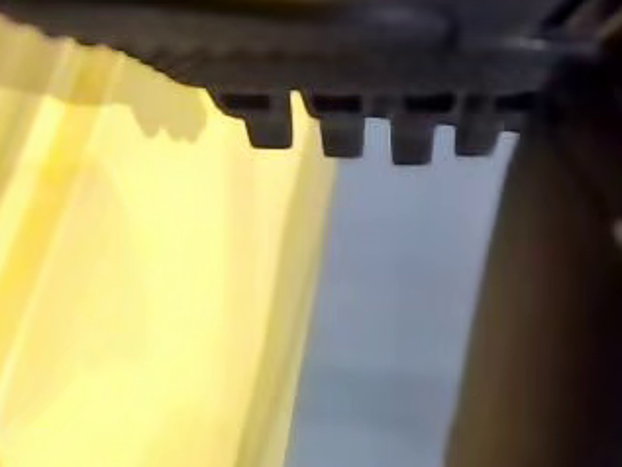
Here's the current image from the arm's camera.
[request] What is the direct line distance between the spot at (91, 265) and the spot at (44, 446)? Measure in inches.
[reply] approximately 1.9 inches
[request] Tell which is farther away: the spot at (275, 130) or the spot at (91, 265).
[reply] the spot at (91, 265)
[request] Is the spot at (232, 271) less than 20 inches away from where the picture was taken? Return a boolean.
[reply] true
[request] How far does the spot at (44, 446) lie from the point of view of this shot? Measure in inches.
[reply] approximately 6.6 inches
[request] Camera distance of the spot at (20, 53)? Measure in inches.
[reply] approximately 5.9 inches
